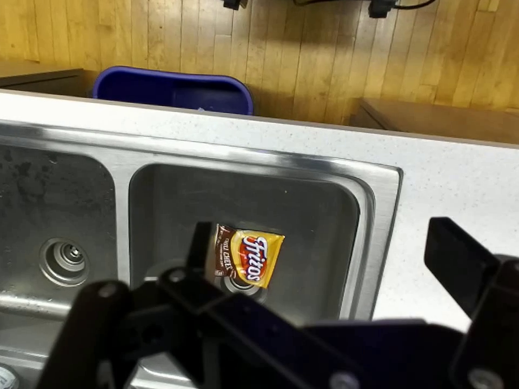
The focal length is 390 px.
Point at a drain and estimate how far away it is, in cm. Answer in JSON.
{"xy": [62, 255], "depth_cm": 85.9}
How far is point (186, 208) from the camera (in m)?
0.757
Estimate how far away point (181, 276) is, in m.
0.113
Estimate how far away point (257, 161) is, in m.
0.574
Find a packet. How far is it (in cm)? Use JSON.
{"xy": [245, 247], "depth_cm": 76.9}
